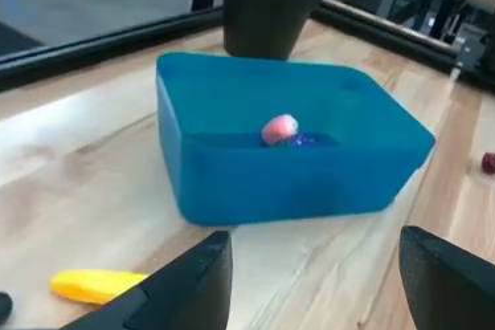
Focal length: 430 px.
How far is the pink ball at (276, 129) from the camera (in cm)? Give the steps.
Real size ≈ 3.0 cm
Edges: (263, 136), (295, 121)
Size in the image = sqrt((295 - 263)^2 + (136 - 121)^2) = 35 px
Distance = focal length * real size / size in the image = 430 * 3.0 / 35 = 36.9 cm
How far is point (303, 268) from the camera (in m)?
0.278
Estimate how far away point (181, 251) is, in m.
0.265
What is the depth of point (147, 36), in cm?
48.1
